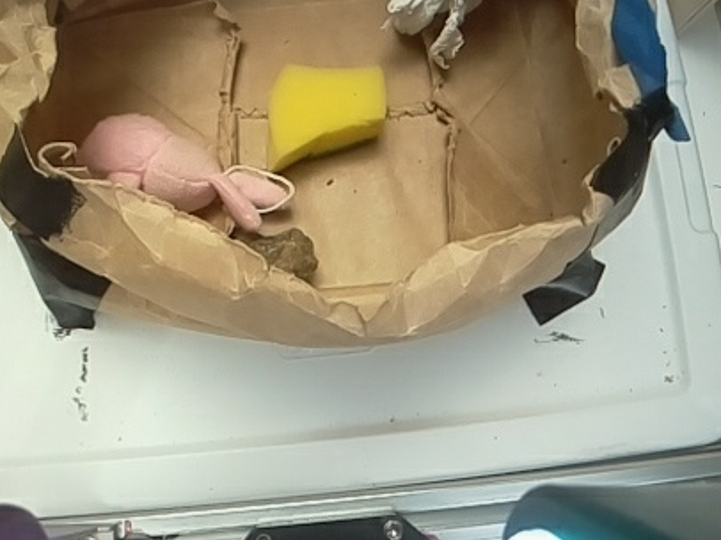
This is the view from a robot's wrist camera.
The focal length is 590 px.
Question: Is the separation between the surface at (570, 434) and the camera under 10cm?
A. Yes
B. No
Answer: B. No

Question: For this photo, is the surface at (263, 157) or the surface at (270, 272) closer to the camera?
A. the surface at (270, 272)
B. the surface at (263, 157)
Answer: A. the surface at (270, 272)

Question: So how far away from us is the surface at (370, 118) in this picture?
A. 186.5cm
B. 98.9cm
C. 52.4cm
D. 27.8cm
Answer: D. 27.8cm

